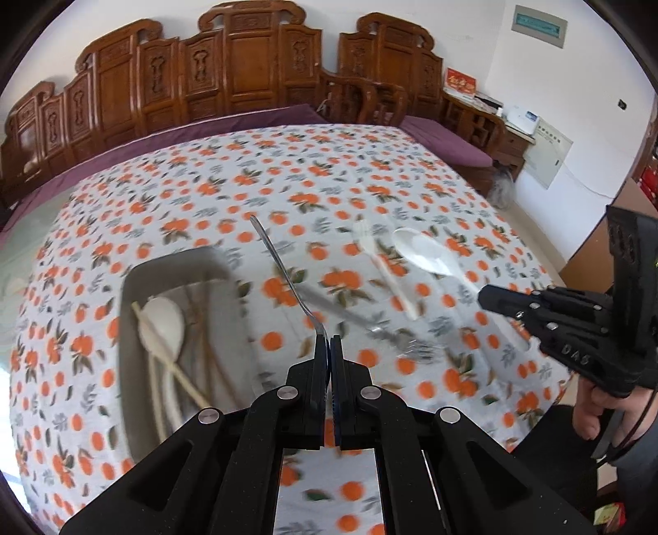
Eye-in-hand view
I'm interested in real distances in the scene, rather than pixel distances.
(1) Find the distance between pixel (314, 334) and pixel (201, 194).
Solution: Around 12.1 inches.
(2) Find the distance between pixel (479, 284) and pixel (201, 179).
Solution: Around 19.8 inches.
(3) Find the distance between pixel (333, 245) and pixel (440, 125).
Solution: Around 55.8 inches.
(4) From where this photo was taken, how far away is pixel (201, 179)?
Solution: The camera is 15.9 inches from pixel (201, 179).
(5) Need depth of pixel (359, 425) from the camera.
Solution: Maybe 2.7 inches.
